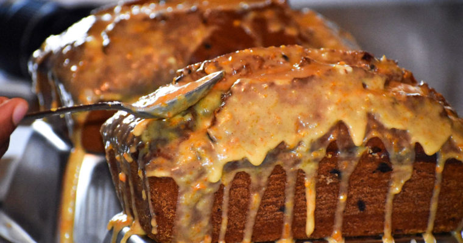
camera to the metal spoon seen at 149,102 distance pls
Answer in cm. Just the number. 52.4
